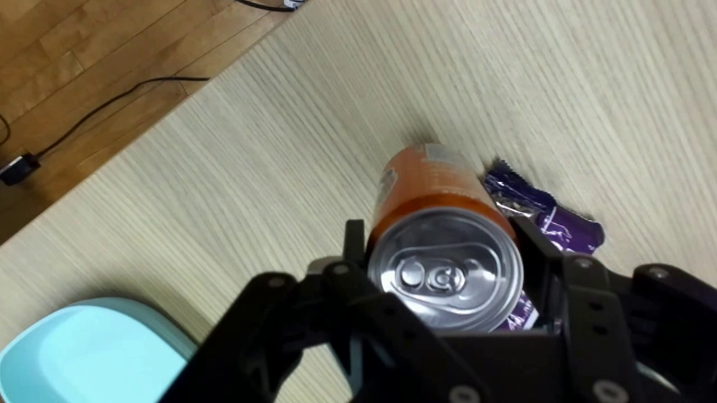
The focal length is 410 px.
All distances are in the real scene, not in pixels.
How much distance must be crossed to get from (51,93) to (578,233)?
4.257 feet

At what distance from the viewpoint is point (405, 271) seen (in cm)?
14.9

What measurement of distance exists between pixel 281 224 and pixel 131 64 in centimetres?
97.3

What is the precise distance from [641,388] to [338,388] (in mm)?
316

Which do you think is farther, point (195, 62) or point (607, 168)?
point (195, 62)

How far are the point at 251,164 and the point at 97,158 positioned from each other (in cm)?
108.2

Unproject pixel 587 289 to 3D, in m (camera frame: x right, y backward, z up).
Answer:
(0.058, -0.106, -0.023)

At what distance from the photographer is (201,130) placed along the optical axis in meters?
0.278

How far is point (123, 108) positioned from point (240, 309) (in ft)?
3.853

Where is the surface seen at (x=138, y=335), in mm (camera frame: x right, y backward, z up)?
(-187, -344, -112)

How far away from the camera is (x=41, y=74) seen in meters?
1.069

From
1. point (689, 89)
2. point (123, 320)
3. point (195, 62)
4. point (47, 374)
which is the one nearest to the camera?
point (689, 89)

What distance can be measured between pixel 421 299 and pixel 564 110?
168 millimetres

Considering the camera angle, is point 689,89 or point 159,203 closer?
point 689,89

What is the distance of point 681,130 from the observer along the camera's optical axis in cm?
24.7

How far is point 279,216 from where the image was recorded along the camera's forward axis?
29.7 centimetres

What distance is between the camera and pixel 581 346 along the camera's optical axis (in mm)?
84

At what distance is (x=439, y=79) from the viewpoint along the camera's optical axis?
0.250m

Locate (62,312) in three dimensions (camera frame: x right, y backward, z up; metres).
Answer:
(-0.234, -0.322, -0.086)

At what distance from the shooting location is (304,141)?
27.4 centimetres

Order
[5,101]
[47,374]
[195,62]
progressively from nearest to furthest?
[47,374] < [195,62] < [5,101]

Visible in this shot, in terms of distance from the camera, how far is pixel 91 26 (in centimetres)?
101.4

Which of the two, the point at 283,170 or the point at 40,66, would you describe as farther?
the point at 40,66
